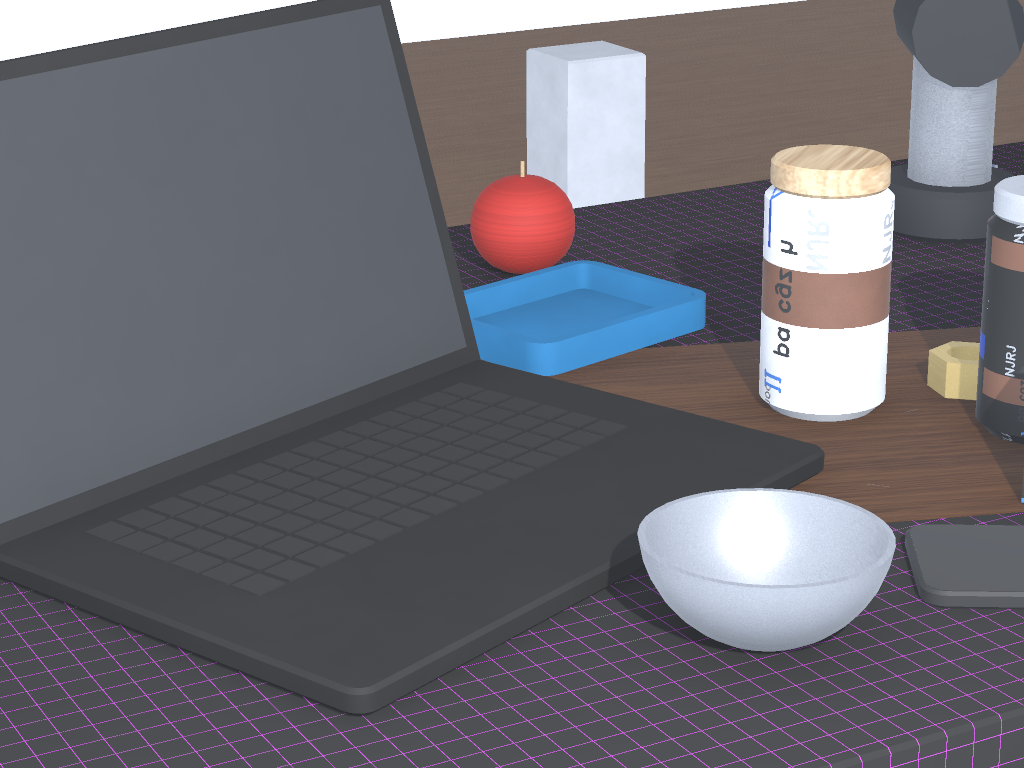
How far is the laptop @ (292, 372) away from the jar @ (826, 282)?
A. 16.1 in B. 10.9 in
Answer: B.
Is the point at (747, 252) farther from the camera than the jar @ (826, 282), or is it the other way around?
A. the point at (747, 252) B. the jar @ (826, 282)
Answer: A.
From this vantage point, how far off is the tray @ (578, 316)?
A. 12.2 in B. 25.5 in C. 112.4 in D. 53.6 in
Answer: D.
